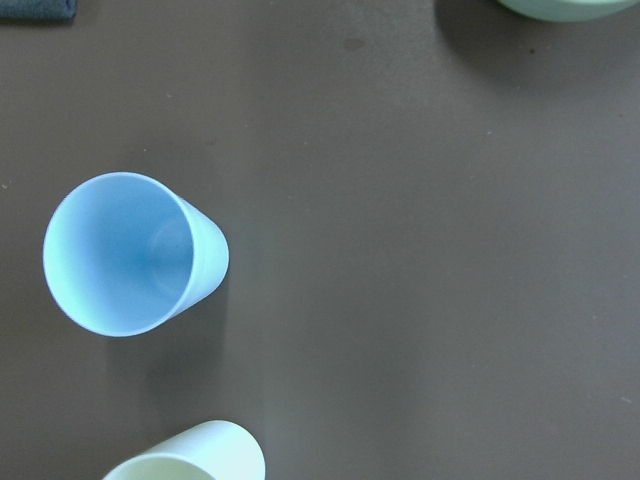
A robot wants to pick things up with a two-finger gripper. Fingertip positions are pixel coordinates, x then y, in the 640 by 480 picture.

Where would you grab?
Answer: [[138, 341], [156, 173]]

